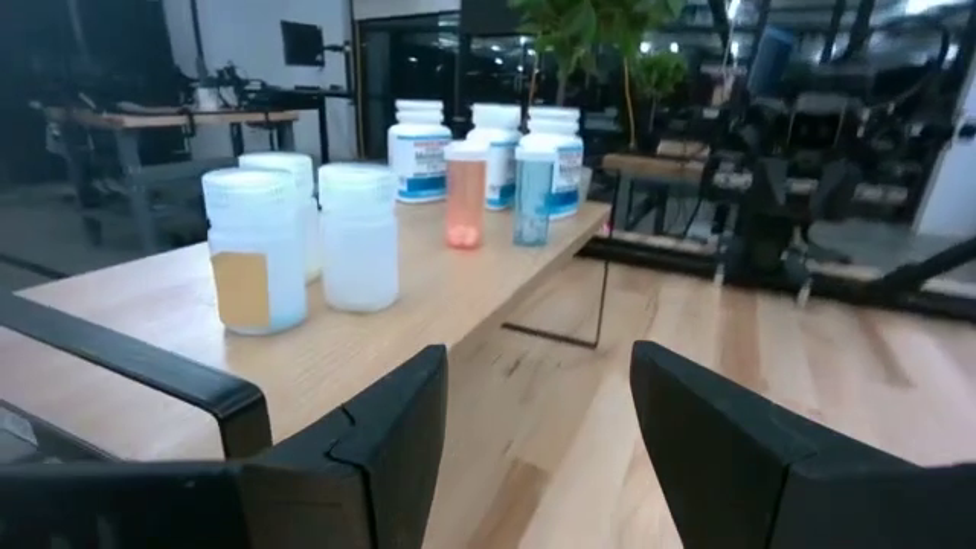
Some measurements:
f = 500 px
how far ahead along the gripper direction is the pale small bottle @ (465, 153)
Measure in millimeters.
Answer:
I'd say 198 millimeters.
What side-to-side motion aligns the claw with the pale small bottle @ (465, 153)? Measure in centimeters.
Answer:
From here, 3 centimeters to the left.
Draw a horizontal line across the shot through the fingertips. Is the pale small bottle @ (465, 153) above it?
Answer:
Yes.
